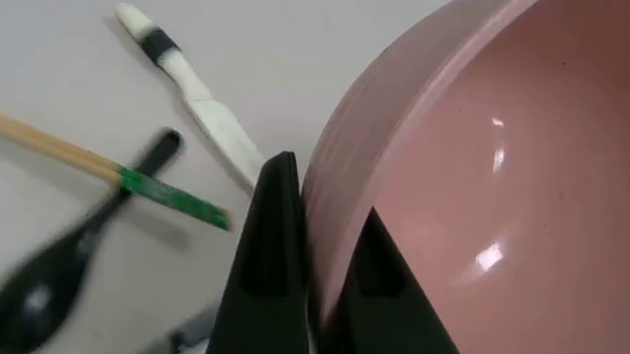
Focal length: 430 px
Distance of the point at (568, 246) from camera < 40cm?
a: Yes b: No

a

Depth of the point at (396, 129) from the viewer?
a: 7cm b: 4cm

a

Report the point-to-point distance between the point at (396, 129) and the point at (568, 246).
a: 28cm b: 13cm

b

Please tell me the depth of the point at (104, 113) as seen from the camera.
a: 110cm b: 29cm c: 57cm

b

